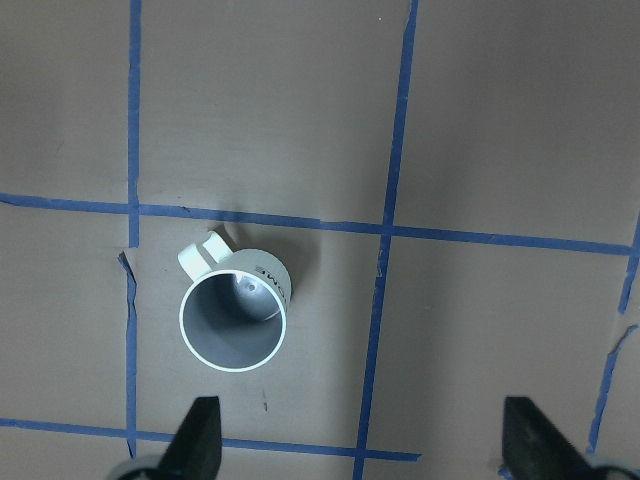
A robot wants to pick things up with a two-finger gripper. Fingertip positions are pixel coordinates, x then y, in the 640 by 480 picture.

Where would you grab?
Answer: [[186, 288], [294, 298]]

